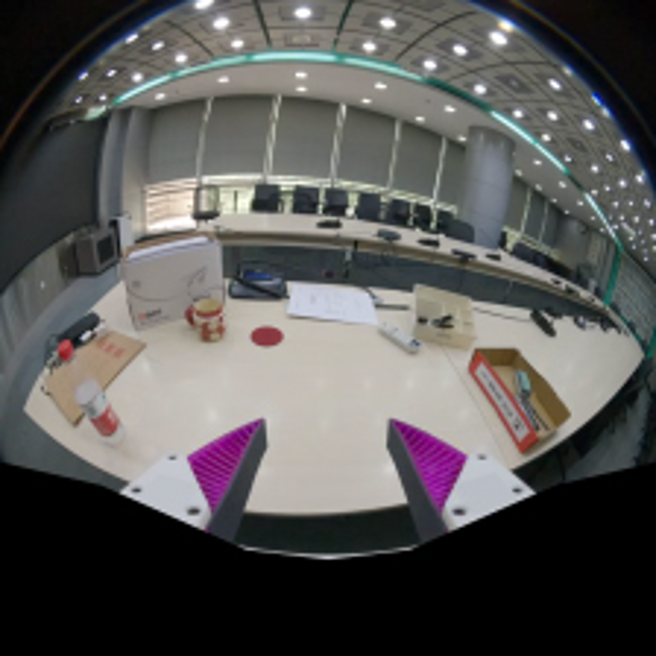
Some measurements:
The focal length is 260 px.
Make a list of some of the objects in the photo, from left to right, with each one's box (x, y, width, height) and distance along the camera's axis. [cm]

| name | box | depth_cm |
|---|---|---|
| white cardboard box | [120, 234, 105, 97] | 60.2 |
| red patterned mug | [184, 299, 41, 44] | 59.2 |
| black office chair | [190, 184, 30, 39] | 412.2 |
| red round coaster | [252, 328, 32, 18] | 68.4 |
| black office chair | [252, 184, 32, 30] | 407.7 |
| white paper sheet | [287, 284, 91, 41] | 87.6 |
| black office chair | [293, 187, 26, 27] | 403.6 |
| black office chair | [322, 187, 26, 30] | 476.7 |
| black office chair | [354, 193, 27, 30] | 477.9 |
| white remote control | [378, 322, 44, 32] | 72.5 |
| black office chair | [387, 199, 23, 26] | 495.7 |
| black office chair | [413, 205, 20, 26] | 538.0 |
| beige plastic tray | [413, 284, 64, 64] | 82.1 |
| black office chair | [436, 211, 18, 23] | 549.6 |
| black office chair | [445, 220, 29, 23] | 321.2 |
| red cardboard box | [469, 348, 102, 106] | 56.9 |
| black office chair | [512, 243, 21, 21] | 310.0 |

